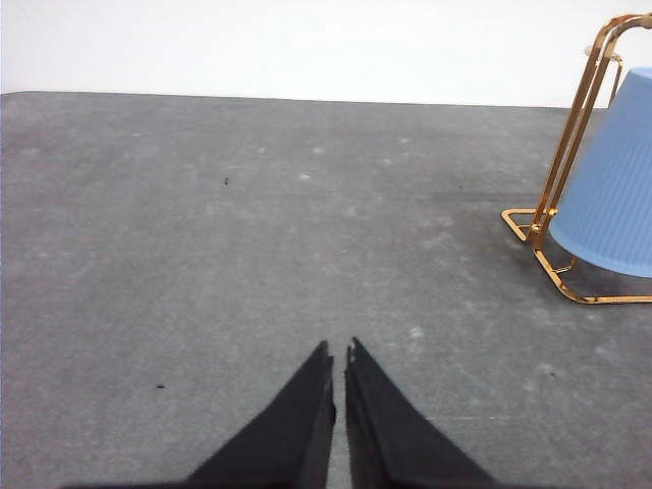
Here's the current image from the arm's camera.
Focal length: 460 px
The z-distance from the camera to the spot at pixel [144, 312] is 29.8 cm.
Measured from the camera, the spot at pixel [395, 376] is 26.4 cm away.
Between the spot at pixel [486, 138] and the spot at pixel [162, 427], the nearer to the camera turns out to be the spot at pixel [162, 427].
The distance between the lens and the spot at pixel [421, 350] is 28.2 cm.
Measured from the camera, the closer of the spot at pixel [610, 207] and the spot at pixel [172, 444] is the spot at pixel [172, 444].
In the real scene, the spot at pixel [486, 138] and the spot at pixel [162, 427] are separated by 51.8 cm, point to point.
